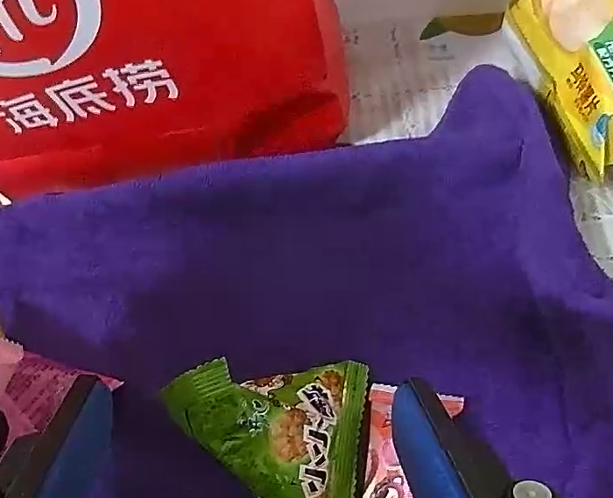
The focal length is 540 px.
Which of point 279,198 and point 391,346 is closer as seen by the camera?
point 391,346

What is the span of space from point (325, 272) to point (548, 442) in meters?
0.125

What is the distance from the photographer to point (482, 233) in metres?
0.235

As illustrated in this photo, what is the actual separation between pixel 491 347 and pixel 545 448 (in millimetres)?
49

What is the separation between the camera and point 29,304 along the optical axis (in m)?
0.268

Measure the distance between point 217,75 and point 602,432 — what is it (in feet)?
0.680

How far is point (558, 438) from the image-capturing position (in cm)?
19.0

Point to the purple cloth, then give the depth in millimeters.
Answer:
(286, 265), 253 millimeters

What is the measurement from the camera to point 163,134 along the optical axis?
25.1 cm

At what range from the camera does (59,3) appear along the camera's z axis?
6.56 inches

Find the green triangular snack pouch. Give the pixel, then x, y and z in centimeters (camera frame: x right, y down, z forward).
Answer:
(286, 440), at (-0.6, 6.6, 17.9)

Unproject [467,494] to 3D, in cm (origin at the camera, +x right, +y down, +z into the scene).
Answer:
(2.7, 4.0, 7.9)

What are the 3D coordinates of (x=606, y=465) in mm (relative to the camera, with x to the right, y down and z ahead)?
(110, 77, 162)

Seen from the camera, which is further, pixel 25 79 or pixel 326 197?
pixel 326 197

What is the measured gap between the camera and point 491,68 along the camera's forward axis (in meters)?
0.249

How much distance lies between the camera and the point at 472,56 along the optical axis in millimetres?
301

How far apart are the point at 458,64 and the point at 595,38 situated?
93 mm

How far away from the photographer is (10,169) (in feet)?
0.896

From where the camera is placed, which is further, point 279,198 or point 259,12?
point 279,198
